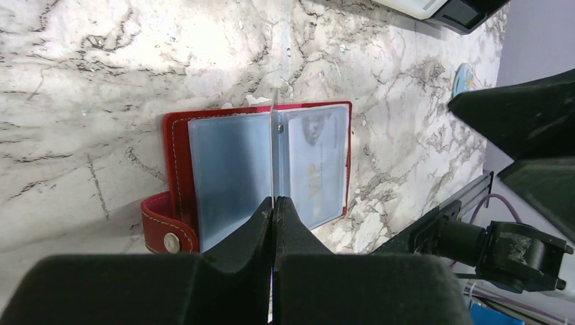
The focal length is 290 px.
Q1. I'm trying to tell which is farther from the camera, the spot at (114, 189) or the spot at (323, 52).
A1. spot at (323, 52)

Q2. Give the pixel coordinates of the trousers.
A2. can't see any trousers

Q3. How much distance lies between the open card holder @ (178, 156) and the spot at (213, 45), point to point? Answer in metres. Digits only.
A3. 0.064

